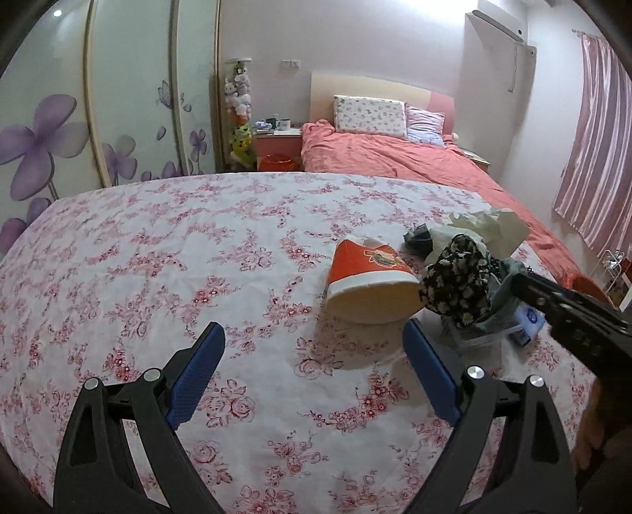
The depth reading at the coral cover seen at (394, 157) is 146.2 cm.
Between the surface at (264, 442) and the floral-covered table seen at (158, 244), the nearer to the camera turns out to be the surface at (264, 442).
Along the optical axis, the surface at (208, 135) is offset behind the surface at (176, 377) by 175.4 cm.
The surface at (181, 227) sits 29.1 cm from the camera.
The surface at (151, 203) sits 34.3 cm from the camera.
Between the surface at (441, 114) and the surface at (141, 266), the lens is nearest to the surface at (141, 266).
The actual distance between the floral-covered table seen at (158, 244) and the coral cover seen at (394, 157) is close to 154.7 cm.
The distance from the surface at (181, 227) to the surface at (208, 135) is 200.9 cm.
